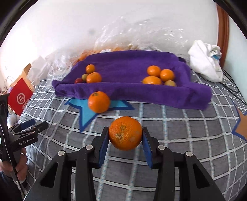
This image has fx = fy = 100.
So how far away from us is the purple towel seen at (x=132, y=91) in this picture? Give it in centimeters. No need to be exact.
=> About 18 cm.
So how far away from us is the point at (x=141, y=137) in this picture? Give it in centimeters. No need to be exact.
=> About 10 cm.
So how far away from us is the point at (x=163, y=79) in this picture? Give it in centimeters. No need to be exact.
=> About 20 cm.
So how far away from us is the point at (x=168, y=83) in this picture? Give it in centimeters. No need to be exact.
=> About 18 cm.
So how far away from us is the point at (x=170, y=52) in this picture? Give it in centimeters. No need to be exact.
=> About 33 cm.
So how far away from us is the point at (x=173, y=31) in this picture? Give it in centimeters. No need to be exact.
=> About 27 cm.
